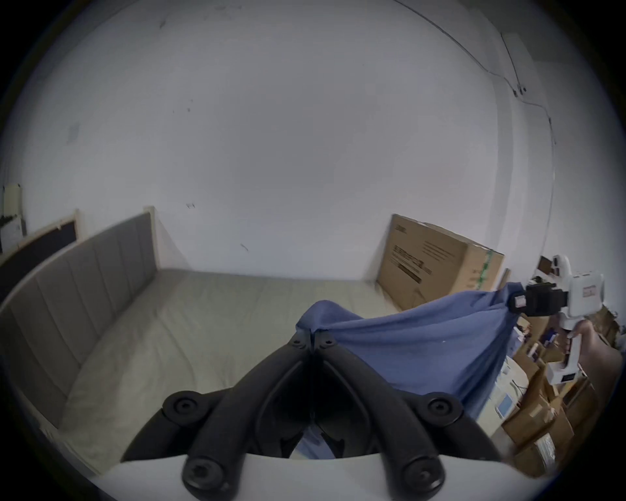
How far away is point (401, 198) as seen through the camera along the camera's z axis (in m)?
1.13

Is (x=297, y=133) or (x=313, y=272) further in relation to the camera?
(x=313, y=272)

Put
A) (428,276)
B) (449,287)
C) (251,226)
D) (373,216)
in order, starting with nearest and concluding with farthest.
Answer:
(449,287), (428,276), (251,226), (373,216)

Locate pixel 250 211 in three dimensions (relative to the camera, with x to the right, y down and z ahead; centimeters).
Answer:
(-34.9, -22.0, 97.1)

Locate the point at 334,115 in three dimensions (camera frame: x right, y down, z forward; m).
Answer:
(0.121, -0.775, 0.869)

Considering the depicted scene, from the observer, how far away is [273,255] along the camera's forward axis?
108.8 cm

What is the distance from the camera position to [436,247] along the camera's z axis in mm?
799

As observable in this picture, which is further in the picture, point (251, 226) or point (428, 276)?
point (251, 226)

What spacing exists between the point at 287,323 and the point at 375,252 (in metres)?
0.79

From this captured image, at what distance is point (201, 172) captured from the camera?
0.83 metres

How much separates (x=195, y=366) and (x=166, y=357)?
119 mm

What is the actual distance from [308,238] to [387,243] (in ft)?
1.84

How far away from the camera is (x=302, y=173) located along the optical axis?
0.96m

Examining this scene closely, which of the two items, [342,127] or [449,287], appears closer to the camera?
[449,287]

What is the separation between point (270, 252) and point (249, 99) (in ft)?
2.95

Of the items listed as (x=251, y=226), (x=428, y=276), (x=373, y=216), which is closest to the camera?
(x=428, y=276)

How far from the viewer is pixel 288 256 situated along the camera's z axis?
111.3 cm

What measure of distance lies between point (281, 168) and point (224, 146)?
33.8 cm

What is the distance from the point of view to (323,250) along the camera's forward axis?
1147mm

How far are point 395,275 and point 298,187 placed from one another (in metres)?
0.80

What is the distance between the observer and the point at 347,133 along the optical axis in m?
0.92

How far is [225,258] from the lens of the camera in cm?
102.7

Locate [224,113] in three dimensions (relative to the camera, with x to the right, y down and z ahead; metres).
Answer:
(-0.478, -0.744, 0.739)
